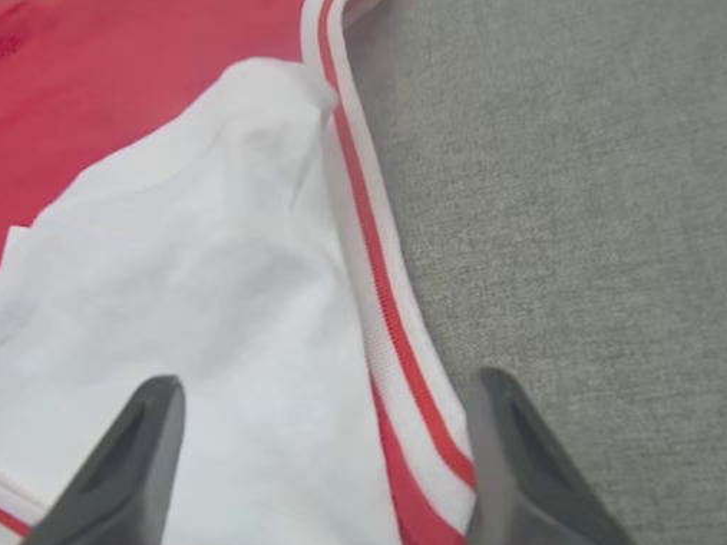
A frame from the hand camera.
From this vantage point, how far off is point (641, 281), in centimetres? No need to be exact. 14 centimetres
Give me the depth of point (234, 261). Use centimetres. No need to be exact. 14 centimetres
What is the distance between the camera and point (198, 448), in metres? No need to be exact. 0.14 metres
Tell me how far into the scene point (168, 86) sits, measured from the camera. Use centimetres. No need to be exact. 21 centimetres
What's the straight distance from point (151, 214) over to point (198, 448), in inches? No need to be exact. 2 inches
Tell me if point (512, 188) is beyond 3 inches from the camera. Yes
